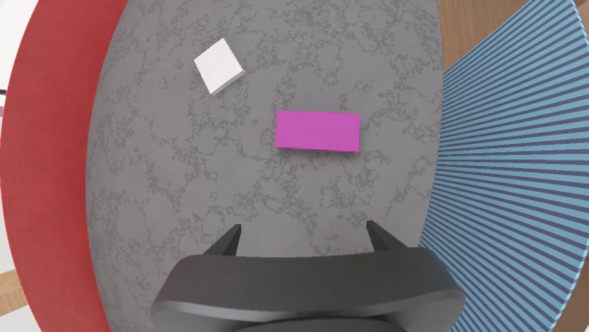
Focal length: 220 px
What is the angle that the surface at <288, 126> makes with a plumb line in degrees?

90 degrees

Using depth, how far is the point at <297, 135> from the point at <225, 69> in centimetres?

15.8 centimeters

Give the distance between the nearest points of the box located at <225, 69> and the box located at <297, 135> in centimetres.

9.1 centimeters

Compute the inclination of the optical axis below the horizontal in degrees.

81 degrees

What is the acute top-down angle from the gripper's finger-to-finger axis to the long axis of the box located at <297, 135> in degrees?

5 degrees

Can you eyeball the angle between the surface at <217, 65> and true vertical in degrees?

90 degrees

